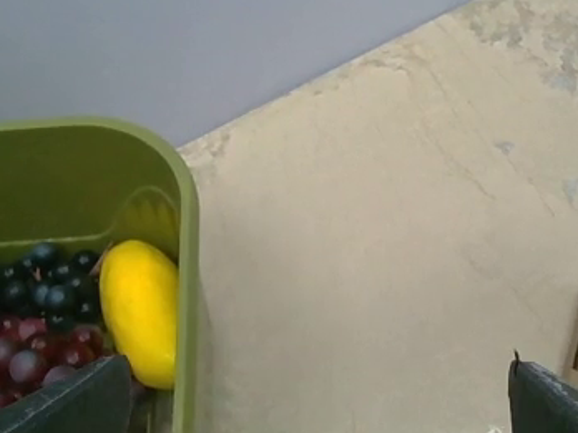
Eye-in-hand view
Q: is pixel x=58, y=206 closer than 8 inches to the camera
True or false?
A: false
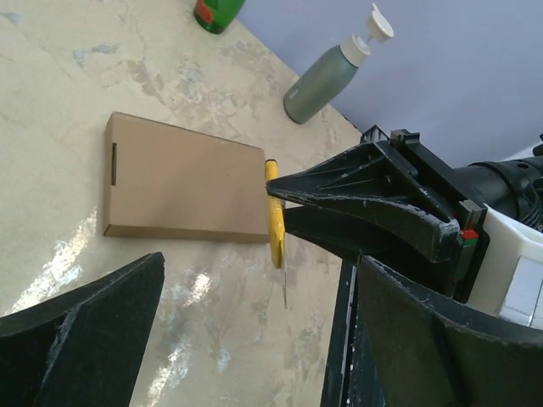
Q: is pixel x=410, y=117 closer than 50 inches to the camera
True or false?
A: true
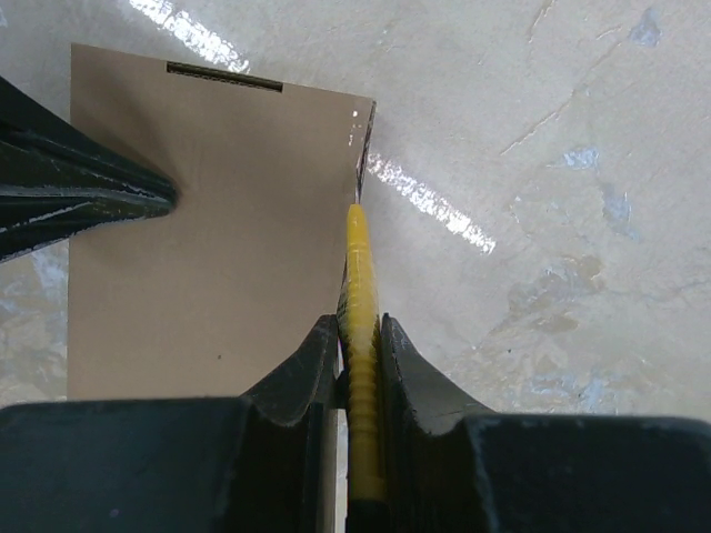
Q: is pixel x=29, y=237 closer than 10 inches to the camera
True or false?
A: true
